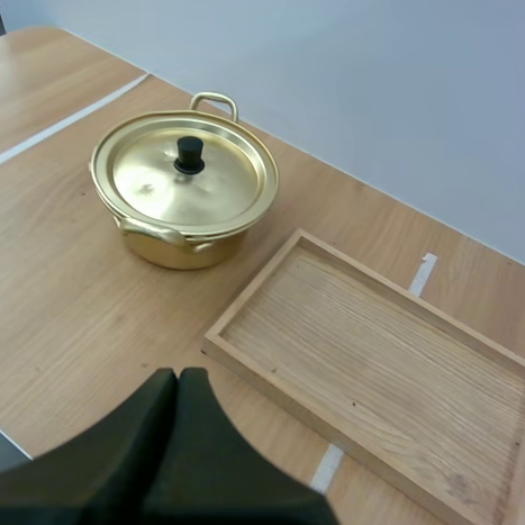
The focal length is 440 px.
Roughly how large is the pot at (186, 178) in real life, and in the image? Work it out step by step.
Physical size ≈ 16.7 cm
Edge pixels: (150, 114), (230, 256)
Size in the image = sqrt((230 - 150)^2 + (256 - 114)^2) = 163 px
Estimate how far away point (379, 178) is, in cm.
52.2
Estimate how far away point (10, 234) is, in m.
0.418
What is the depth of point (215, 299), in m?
0.403
